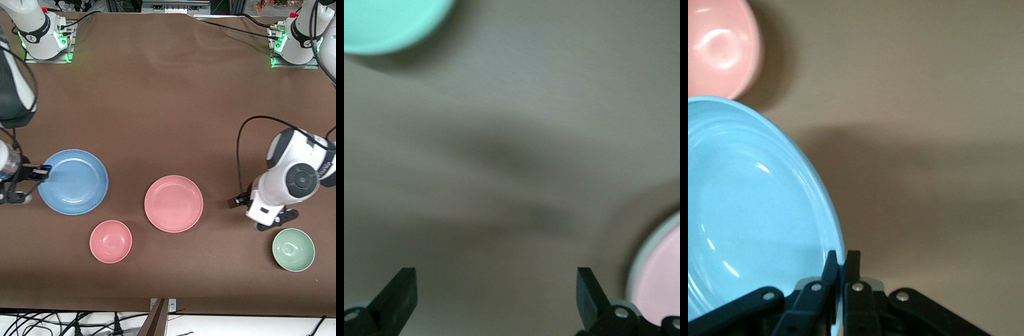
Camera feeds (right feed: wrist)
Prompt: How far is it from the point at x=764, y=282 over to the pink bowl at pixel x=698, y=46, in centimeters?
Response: 29

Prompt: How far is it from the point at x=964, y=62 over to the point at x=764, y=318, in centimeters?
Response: 32

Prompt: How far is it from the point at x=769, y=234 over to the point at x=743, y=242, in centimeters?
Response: 2

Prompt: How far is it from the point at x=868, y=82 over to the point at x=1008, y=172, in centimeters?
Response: 21

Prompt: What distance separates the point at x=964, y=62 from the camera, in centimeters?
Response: 31

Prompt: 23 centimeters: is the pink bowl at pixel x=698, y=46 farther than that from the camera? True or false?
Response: True.

